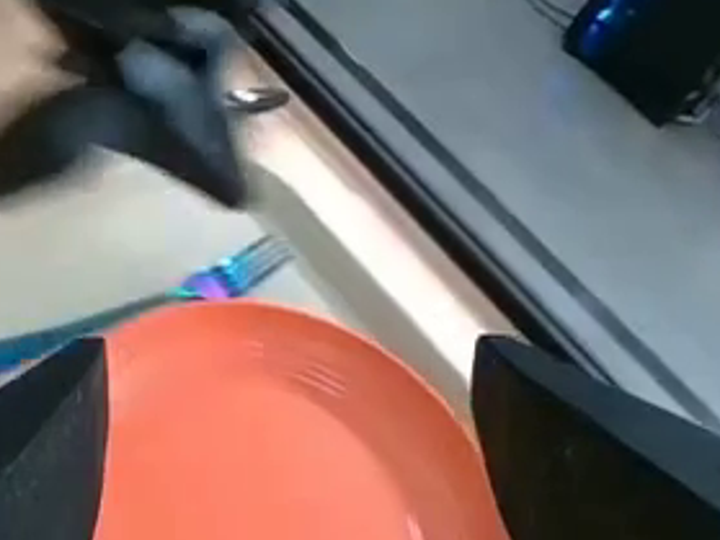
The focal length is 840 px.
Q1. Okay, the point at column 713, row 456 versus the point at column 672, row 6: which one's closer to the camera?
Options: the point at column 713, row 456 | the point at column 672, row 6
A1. the point at column 713, row 456

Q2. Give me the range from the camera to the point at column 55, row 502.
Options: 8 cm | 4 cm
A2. 8 cm

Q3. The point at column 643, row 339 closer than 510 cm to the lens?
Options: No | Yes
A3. Yes

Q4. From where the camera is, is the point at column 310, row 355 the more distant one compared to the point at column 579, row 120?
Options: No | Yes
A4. No

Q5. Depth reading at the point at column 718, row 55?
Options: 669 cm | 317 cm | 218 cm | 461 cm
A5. 317 cm

